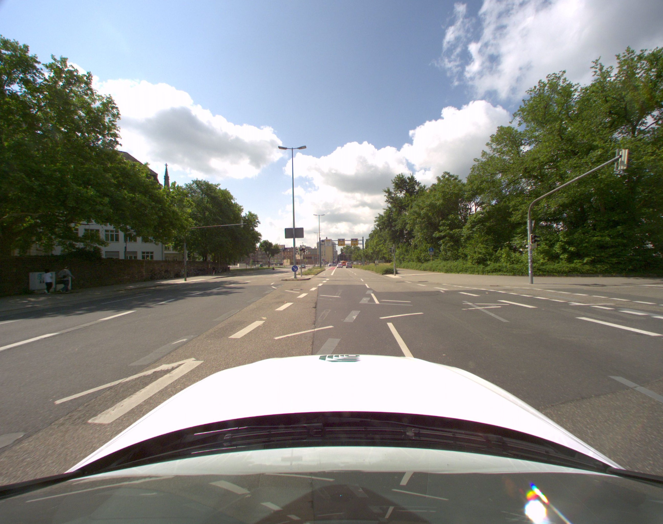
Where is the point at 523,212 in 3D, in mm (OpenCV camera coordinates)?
(16147, -4090, 21415)

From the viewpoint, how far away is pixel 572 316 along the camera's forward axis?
6398 mm

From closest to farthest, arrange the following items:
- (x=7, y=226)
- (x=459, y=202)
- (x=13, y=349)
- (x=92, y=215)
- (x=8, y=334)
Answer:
(x=13, y=349) → (x=8, y=334) → (x=92, y=215) → (x=7, y=226) → (x=459, y=202)

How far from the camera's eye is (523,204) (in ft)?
68.6

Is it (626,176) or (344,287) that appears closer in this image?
(344,287)

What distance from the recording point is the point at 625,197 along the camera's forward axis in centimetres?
1739

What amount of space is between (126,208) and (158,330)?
52.5 ft

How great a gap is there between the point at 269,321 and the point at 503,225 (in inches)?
1277

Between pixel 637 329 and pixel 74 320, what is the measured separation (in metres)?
14.8

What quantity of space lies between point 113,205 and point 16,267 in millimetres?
6024

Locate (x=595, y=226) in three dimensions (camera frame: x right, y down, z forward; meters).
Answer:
(21.37, -2.75, 20.42)

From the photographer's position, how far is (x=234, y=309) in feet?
26.8

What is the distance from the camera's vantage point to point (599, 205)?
19.4 meters

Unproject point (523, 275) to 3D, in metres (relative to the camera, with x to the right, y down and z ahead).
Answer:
(15.43, 1.20, 20.44)

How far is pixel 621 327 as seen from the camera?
5.33m

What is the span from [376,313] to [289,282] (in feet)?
40.7

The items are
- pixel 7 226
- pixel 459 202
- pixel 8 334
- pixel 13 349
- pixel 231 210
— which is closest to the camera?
pixel 13 349

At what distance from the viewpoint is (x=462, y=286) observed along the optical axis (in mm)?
14320

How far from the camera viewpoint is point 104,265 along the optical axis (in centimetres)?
2110

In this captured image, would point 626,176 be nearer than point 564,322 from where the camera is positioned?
No

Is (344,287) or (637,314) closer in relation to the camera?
(637,314)

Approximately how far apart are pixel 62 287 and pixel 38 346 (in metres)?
15.9

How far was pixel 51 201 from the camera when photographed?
45.2 ft
